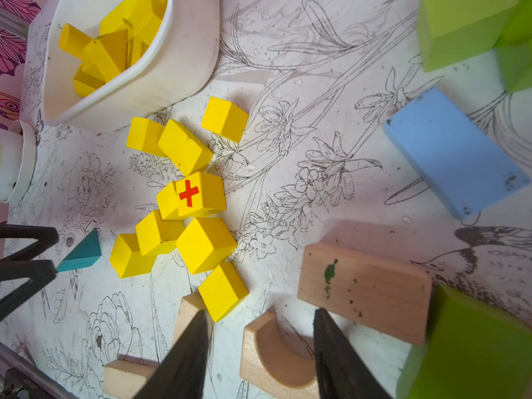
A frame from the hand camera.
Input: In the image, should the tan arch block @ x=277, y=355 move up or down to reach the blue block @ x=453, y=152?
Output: up
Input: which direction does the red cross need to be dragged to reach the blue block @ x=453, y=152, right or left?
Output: right
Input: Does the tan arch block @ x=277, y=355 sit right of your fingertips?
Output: yes
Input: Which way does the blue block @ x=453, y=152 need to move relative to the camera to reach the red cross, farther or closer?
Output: farther
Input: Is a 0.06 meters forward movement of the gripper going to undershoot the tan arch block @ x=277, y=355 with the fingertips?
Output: no
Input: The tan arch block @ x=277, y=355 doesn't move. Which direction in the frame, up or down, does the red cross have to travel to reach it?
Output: down
